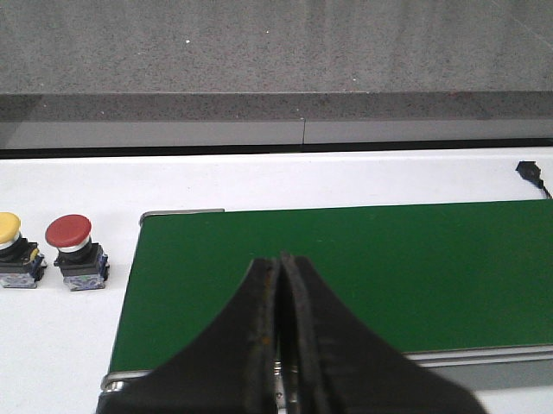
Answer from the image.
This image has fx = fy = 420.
Quick sanity check: the green conveyor belt at pixel x=346, y=268 more than 170 millimeters out from the camera?
yes

Quick sanity check: the surface at x=130, y=201 more than 1000 millimeters out from the camera?
no

Quick sanity check: the surface at x=85, y=129 more than 300 millimeters out from the camera?
yes

Quick sanity check: the surface at x=458, y=347 more than 100 millimeters out from the camera?
yes

Quick sanity check: the surface at x=346, y=80 more than 1000 millimeters out from the camera?
no

Quick sanity check: the surface at x=163, y=199 more than 250 millimeters out from the camera?
yes

How far away from the viewer does the surface at x=284, y=233 sit? Tell me briefly.
It's roughly 390 millimeters from the lens.

